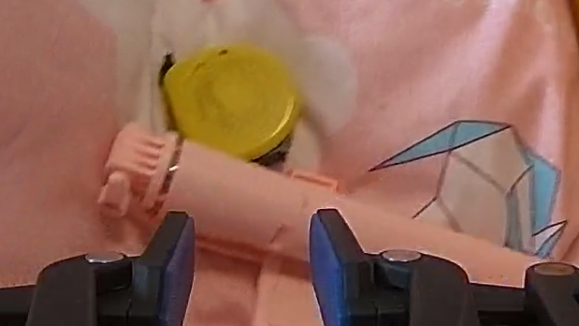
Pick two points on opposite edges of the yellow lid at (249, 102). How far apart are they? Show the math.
True size: about 6.1 cm
Opposite edges: (160, 71), (301, 121)
Size in the image = sqrt((301 - 160)^2 + (121 - 71)^2) = 150 px
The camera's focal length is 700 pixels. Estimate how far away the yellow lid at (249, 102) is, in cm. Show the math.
Distance = focal length * true size / size in the image = 700 * 6.1 / 150 = 28.5 cm
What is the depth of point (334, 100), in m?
0.283
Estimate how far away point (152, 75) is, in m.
0.284
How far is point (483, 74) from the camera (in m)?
0.288
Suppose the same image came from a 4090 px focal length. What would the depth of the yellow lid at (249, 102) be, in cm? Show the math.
Distance = focal length * true size / size in the image = 4090 * 6.1 / 150 = 166.3 cm
